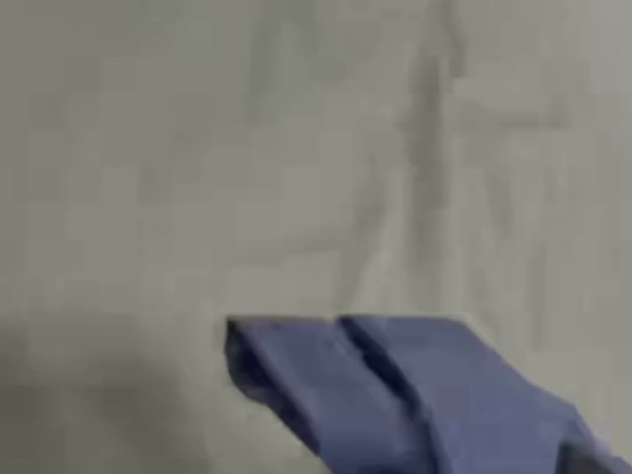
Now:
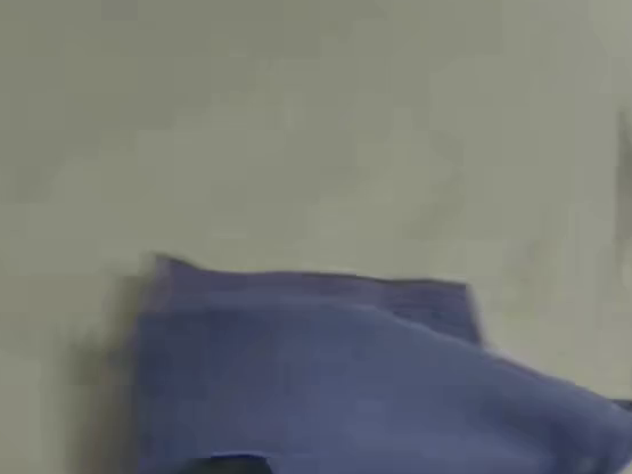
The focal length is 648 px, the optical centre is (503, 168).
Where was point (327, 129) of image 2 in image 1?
out of view
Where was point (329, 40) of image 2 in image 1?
out of view
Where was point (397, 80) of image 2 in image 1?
out of view
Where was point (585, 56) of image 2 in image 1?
out of view
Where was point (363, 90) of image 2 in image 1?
out of view
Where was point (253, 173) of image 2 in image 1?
out of view
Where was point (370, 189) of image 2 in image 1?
out of view
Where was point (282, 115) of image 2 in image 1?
out of view
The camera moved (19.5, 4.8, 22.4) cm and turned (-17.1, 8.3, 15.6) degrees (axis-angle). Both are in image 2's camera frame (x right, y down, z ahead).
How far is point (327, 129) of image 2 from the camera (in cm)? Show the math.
Same point in image 1: out of view, so can't triangulate
Depth by eye ≈ 24.3 cm
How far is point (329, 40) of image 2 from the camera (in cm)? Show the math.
Same point in image 1: out of view, so can't triangulate
Depth by eye ≈ 27.1 cm
